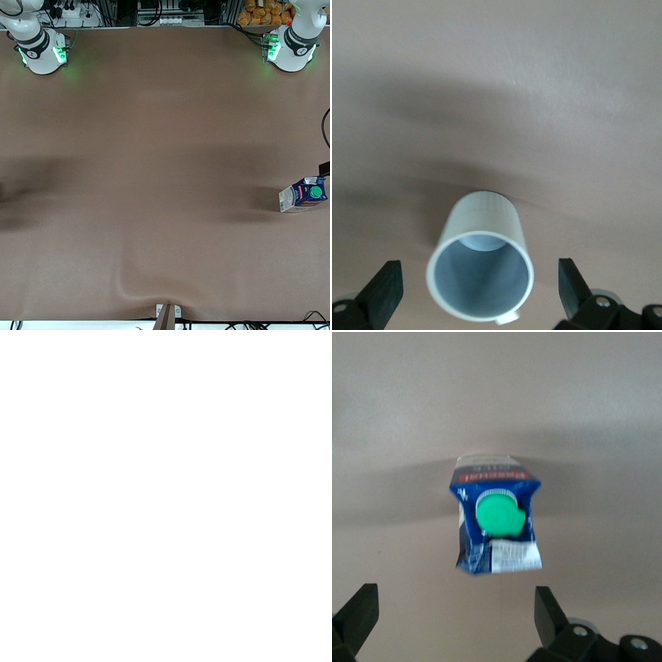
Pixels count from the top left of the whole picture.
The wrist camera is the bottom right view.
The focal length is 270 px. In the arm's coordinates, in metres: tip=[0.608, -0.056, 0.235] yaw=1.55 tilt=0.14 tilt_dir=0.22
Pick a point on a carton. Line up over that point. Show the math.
Carton: pixel (497, 515)
Where the gripper would land: (459, 563)
Gap right in the image ≈ 0.031 m
Gap up in the image ≈ 0.039 m
Image right, in the arm's axes = (cos(yaw), sin(yaw)) = (cos(1.55), sin(1.55)) = (0.021, 1.000)
Image up, in the arm's axes = (-sin(yaw), cos(yaw)) = (-1.000, 0.021)
Move = gap right × image right + gap up × image up = 0.031 × (0.021, 1.000) + 0.039 × (-1.000, 0.021) = (-0.038, 0.032) m
New position = tip + move = (0.608, -0.056) + (-0.038, 0.032) = (0.570, -0.024) m
Distance to move = √((-0.038)² + 0.032²) = 0.050 m
Lined up before moving (within 0.02 m)? 0.050 ≥ 0.02, so no
